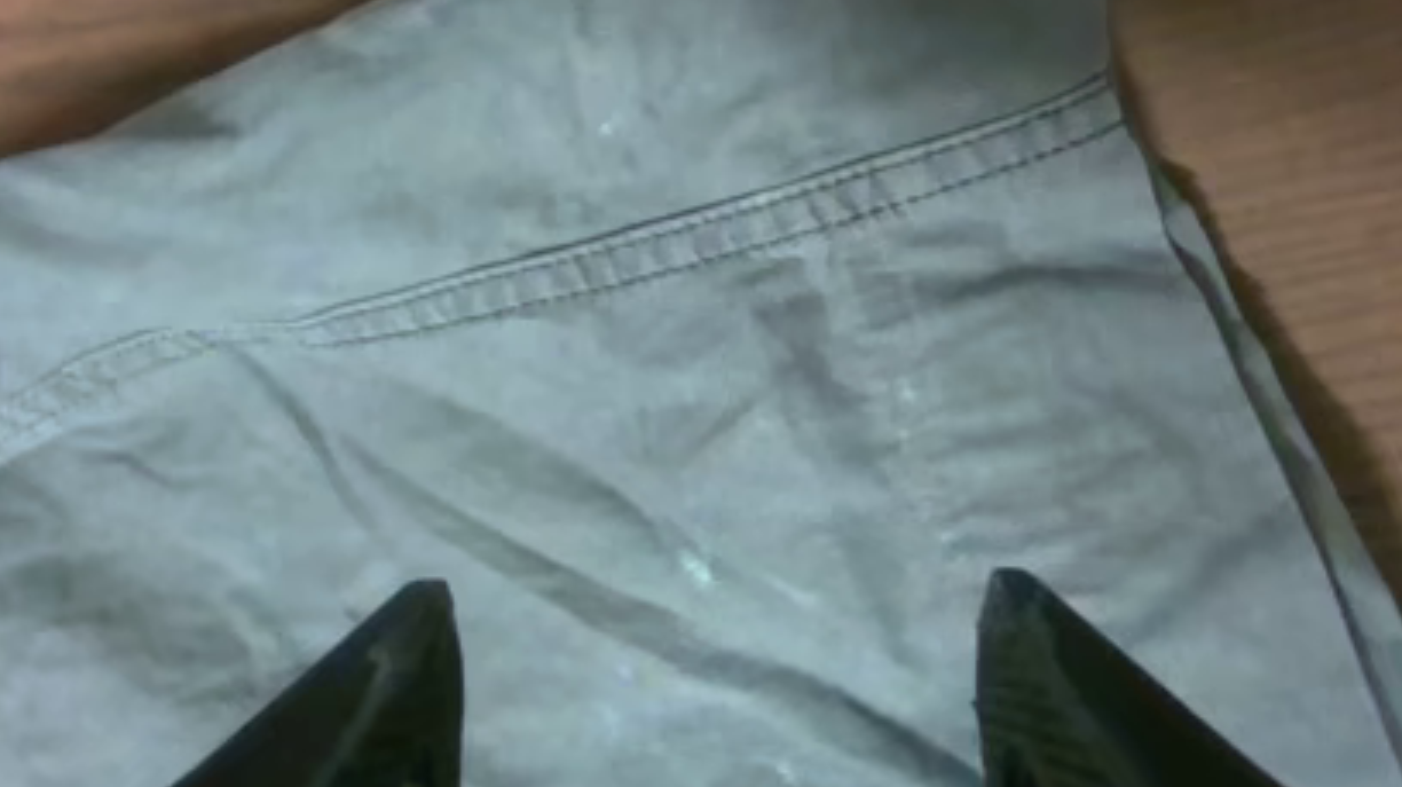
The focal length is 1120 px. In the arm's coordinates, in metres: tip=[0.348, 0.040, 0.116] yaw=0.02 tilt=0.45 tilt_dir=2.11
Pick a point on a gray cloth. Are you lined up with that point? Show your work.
Gray cloth: at (640, 297)
Going straight down, the gripper lands at: (863, 409)
Gap right in the picture ≈ -0.045 m
Gap up in the picture ≈ 0.021 m
Picture right, in the arm's axes = (cos(yaw), sin(yaw)) = (cos(0.02), sin(0.02)) = (1.000, 0.020)
Picture up, in the arm's axes = (-sin(yaw), cos(yaw)) = (-0.020, 1.000)
Move = gap right × picture right + gap up × picture up = -0.045 × (1.000, 0.020) + 0.021 × (-0.020, 1.000) = (-0.045, 0.020) m
Goal = tip + move = (0.348, 0.040) + (-0.045, 0.020) = (0.303, 0.060) m
Distance to move = √((-0.045)² + 0.020²) = 0.049 m
Lined up (within 0.02 m)? 0.049 ≥ 0.02, so no
